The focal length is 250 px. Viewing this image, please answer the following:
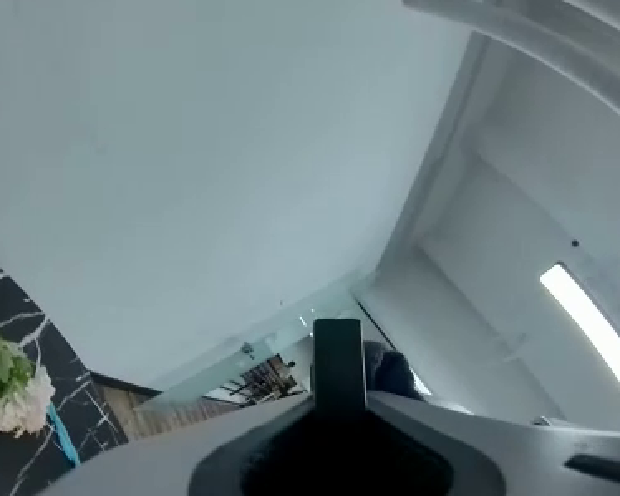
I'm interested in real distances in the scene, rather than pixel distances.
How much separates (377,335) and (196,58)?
2756mm

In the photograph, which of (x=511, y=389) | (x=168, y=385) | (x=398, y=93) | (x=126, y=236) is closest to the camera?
(x=126, y=236)

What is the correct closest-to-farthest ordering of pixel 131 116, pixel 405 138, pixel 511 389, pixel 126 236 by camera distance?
pixel 131 116, pixel 126 236, pixel 405 138, pixel 511 389

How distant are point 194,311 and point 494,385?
2.93 metres

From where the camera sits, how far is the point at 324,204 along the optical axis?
1275mm

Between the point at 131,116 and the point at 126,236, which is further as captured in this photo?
the point at 126,236

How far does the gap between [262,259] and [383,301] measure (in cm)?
187.4

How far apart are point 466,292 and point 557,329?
1071mm

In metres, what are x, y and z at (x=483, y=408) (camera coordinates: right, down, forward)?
(1.796, 1.684, 1.960)

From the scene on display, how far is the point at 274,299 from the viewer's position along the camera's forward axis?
169.5 centimetres

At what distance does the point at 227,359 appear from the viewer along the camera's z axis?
1815 millimetres

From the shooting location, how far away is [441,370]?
7.356ft

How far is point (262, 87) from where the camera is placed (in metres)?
0.68

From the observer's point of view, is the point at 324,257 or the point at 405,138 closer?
the point at 405,138

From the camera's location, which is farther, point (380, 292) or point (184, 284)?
point (380, 292)

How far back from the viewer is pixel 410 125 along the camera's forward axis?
1.19m

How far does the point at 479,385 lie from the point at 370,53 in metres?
2.98

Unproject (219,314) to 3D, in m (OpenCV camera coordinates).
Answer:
(-0.536, 0.384, 1.413)

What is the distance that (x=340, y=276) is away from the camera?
81.24 inches

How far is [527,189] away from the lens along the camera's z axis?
159.1cm

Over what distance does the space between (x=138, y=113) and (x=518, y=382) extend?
3.54 m

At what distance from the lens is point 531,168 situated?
1.50 metres

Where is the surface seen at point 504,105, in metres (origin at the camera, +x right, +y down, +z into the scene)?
(1.496, -1.164, 1.504)
